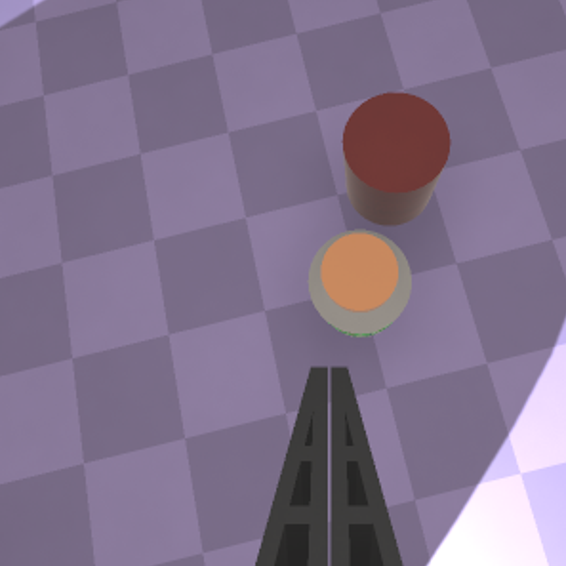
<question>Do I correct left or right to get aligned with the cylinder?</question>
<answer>That's right.</answer>
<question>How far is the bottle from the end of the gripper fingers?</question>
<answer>The bottle is 8.5 cm away.</answer>
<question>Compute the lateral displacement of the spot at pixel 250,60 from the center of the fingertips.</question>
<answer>4.9 cm to the left, approximately.</answer>
